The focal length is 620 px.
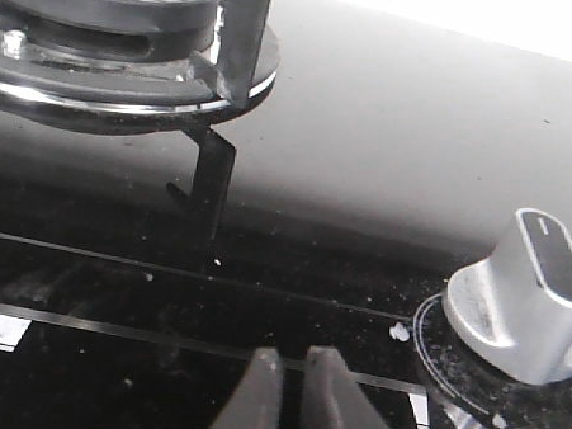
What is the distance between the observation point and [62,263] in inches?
7.02

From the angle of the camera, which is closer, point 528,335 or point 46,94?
point 528,335

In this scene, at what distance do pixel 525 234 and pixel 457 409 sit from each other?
52 millimetres

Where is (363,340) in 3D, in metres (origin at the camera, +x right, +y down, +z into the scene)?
(0.022, 0.037, 0.181)

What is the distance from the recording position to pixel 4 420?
0.136 metres

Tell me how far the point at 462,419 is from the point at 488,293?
36 millimetres

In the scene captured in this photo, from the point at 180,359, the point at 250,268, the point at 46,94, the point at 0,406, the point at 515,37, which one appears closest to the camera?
the point at 0,406

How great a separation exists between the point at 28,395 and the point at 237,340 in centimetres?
5.3

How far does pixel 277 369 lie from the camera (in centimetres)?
9.9

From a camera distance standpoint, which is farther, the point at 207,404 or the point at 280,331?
the point at 280,331

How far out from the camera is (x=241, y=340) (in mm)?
170

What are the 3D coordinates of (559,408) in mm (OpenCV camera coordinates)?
(78, 55, 178)

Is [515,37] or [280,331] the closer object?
[280,331]

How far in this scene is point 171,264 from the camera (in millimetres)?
189

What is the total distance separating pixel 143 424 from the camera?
0.468ft

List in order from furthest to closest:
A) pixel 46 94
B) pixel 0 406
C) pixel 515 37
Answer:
pixel 515 37, pixel 46 94, pixel 0 406

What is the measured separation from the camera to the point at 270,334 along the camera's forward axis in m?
0.175

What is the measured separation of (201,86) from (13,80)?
0.237 ft

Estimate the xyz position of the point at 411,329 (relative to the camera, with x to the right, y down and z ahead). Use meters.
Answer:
(0.038, 0.035, 0.189)

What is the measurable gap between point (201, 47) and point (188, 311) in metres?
0.161

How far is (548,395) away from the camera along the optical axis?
7.11 inches

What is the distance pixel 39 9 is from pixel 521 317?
21.8 centimetres

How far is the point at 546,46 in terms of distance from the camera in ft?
1.921
